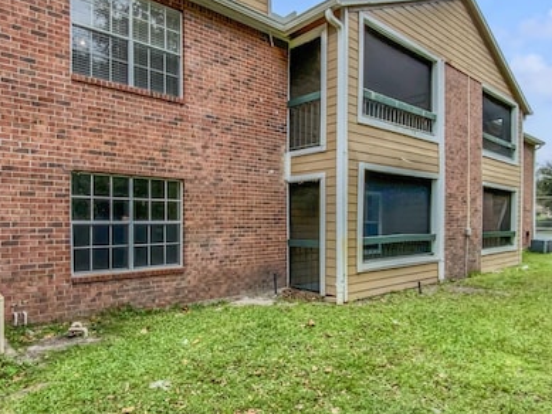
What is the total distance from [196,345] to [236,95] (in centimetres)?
467

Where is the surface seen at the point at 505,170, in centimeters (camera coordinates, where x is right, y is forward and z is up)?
(732, 1323, 120)

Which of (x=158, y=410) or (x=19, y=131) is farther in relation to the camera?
(x=19, y=131)

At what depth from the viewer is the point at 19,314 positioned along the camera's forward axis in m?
5.19

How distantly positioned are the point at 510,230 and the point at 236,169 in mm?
10651

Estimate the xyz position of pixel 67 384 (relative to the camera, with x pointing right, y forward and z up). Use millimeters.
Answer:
(-1948, 3754, -1646)

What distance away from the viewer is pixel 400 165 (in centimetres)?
878

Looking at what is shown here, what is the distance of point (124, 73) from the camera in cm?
621

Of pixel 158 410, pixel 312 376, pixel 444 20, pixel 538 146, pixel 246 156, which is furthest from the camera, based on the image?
pixel 538 146

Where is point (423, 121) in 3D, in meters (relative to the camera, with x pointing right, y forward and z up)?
(3.51, 9.72, 2.08)

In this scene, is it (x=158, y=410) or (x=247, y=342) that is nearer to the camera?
(x=158, y=410)

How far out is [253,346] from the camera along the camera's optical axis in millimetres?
4905

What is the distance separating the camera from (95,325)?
5.65 m

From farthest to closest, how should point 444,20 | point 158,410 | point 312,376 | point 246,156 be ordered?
point 444,20, point 246,156, point 312,376, point 158,410

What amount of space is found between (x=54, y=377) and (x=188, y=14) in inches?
232

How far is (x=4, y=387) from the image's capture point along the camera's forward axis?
3.73m

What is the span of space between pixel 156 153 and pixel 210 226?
1649 mm

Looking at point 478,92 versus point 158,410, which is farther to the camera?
point 478,92

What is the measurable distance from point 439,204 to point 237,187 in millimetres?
5103

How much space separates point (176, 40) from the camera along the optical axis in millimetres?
6783

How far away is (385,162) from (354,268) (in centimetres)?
231

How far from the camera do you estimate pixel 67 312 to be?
222 inches

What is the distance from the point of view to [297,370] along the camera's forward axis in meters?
4.27
